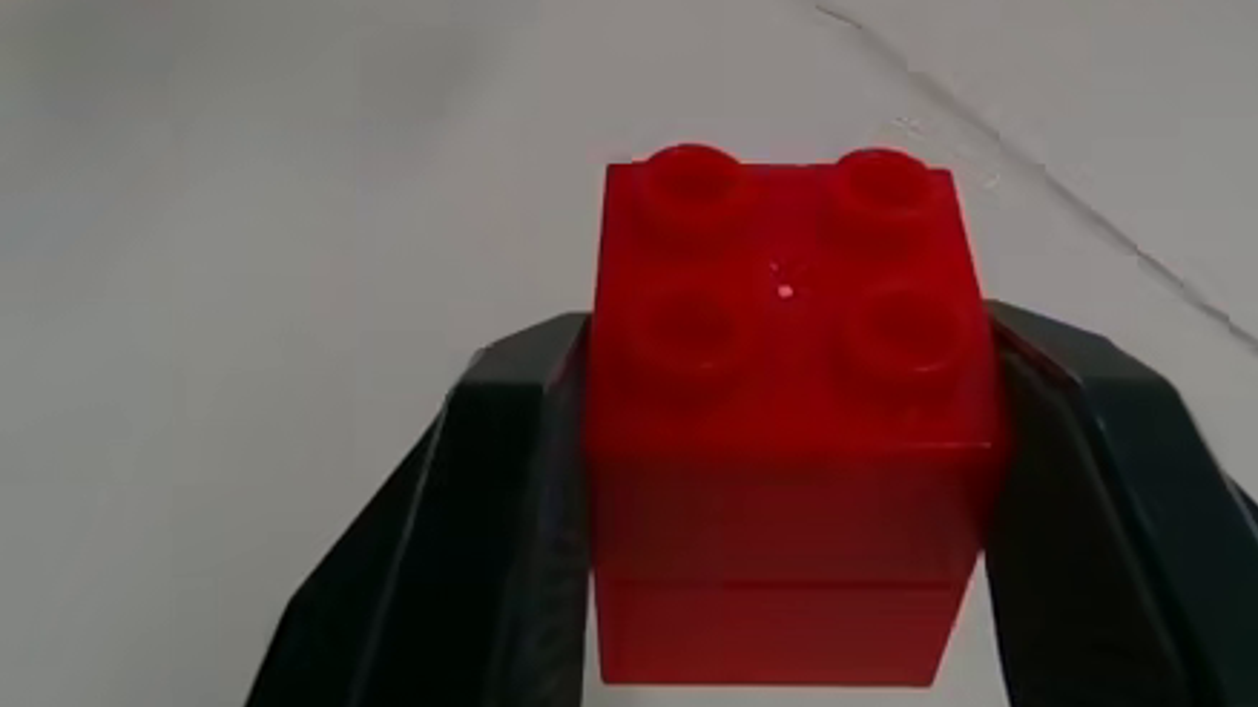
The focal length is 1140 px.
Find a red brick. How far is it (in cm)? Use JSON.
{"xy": [791, 406], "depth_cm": 8.1}
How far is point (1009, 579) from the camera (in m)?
0.081
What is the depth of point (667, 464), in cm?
8.0
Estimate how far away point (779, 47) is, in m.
0.376
